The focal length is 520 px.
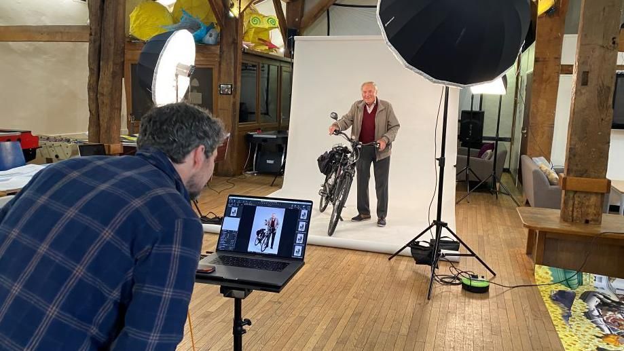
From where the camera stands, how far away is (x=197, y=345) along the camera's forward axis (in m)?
2.87

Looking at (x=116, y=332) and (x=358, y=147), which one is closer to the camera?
(x=116, y=332)

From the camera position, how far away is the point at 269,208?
90.2 inches

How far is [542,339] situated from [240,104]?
624cm

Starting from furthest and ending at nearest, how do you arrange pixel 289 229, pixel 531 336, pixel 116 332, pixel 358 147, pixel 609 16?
pixel 358 147 → pixel 609 16 → pixel 531 336 → pixel 289 229 → pixel 116 332

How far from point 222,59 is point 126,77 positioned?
164 centimetres

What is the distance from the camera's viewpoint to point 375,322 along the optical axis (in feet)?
10.5

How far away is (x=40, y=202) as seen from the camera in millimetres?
1174

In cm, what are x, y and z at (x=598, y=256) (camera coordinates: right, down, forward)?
(217, 62, 396)

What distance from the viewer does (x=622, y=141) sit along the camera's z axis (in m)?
7.94

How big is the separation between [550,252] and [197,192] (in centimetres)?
352

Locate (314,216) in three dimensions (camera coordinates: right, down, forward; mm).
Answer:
(30, 449, 5754)

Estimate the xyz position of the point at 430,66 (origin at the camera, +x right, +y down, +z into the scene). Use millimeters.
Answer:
(590, -539, 2594)

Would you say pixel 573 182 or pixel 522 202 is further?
pixel 522 202

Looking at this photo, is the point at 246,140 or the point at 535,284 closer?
the point at 535,284

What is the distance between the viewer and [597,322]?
3268mm

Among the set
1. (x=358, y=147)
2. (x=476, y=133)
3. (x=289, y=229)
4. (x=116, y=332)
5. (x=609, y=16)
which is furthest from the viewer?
(x=476, y=133)

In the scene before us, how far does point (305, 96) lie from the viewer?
6.89m

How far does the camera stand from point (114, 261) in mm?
1108

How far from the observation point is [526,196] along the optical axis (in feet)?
21.9

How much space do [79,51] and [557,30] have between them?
24.2 ft

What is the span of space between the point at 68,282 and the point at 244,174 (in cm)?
750

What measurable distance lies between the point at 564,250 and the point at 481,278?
0.72 m
